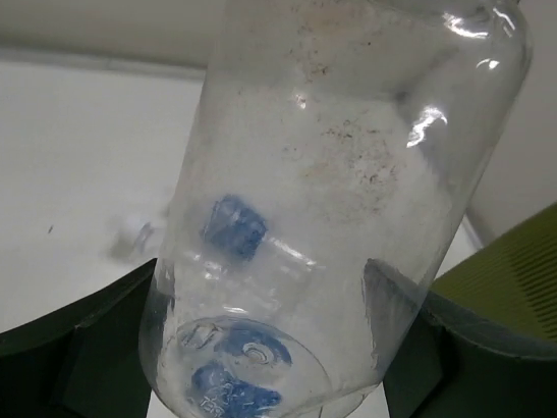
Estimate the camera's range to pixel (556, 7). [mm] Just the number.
702
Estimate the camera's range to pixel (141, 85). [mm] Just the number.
601
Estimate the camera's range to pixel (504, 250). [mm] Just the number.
426
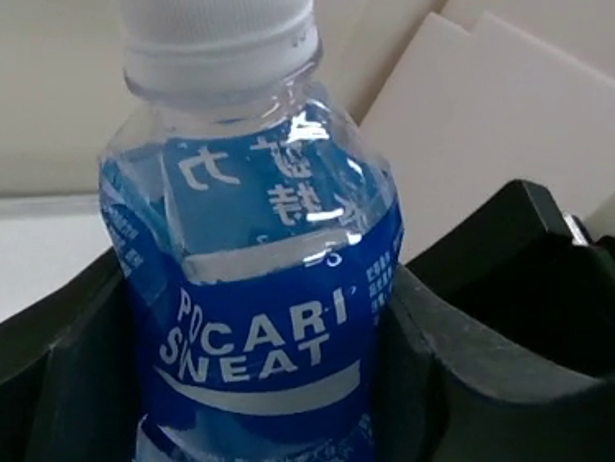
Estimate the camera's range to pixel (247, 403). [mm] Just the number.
109
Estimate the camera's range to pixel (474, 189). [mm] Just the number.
874
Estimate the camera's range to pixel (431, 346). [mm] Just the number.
91
